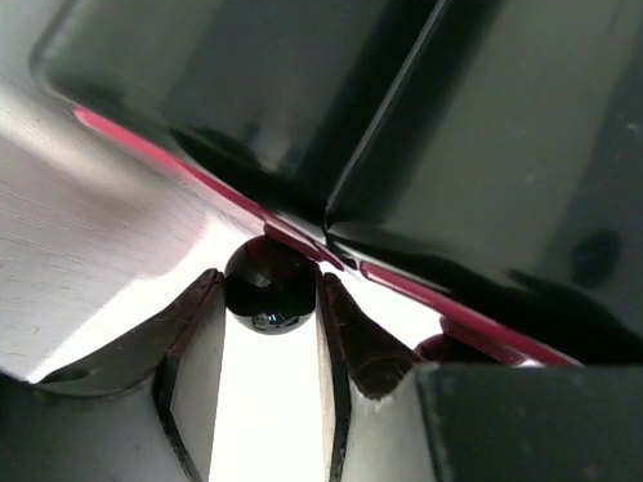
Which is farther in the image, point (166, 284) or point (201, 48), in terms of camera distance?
point (166, 284)

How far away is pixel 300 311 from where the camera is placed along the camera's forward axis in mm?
146

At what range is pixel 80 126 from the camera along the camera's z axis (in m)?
0.10

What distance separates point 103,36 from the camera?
73mm

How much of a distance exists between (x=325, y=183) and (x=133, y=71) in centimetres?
3.2

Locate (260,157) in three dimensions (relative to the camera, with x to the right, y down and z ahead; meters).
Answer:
(-0.008, -0.011, 0.068)

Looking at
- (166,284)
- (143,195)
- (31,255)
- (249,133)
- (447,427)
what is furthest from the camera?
(166,284)

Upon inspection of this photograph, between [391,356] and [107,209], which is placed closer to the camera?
[391,356]

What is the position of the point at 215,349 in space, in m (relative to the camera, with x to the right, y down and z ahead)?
(-0.029, 0.030, 0.140)

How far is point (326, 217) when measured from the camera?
2.72 inches

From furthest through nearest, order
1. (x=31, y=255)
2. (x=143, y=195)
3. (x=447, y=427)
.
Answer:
(x=143, y=195)
(x=31, y=255)
(x=447, y=427)

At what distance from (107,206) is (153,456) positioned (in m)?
0.07

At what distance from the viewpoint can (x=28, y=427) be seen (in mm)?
46

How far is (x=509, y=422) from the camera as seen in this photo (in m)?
0.03

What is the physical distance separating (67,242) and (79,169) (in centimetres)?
1.9

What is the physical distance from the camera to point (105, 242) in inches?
5.03

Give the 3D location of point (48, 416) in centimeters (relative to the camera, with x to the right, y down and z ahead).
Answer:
(-2.5, 1.6, 4.6)

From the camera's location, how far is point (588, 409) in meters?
0.03

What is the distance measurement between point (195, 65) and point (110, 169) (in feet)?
0.19

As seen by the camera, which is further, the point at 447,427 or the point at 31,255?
the point at 31,255

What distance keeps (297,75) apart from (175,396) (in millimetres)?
59

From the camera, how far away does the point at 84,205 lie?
0.377ft

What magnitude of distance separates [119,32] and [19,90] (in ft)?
0.09
